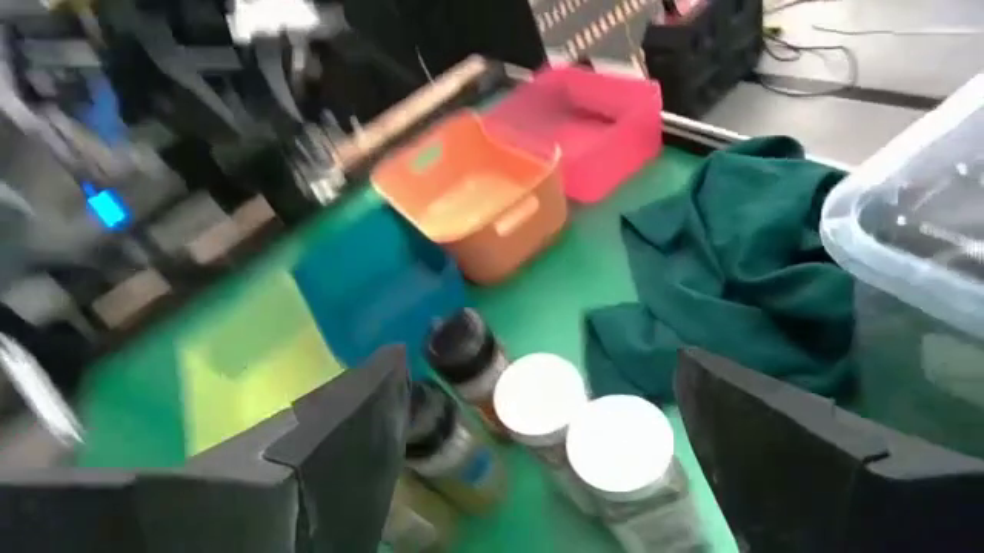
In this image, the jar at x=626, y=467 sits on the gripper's right.
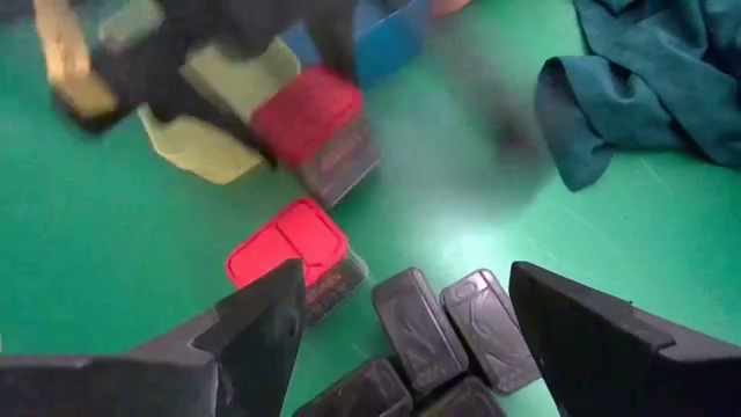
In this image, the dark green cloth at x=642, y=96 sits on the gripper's right.
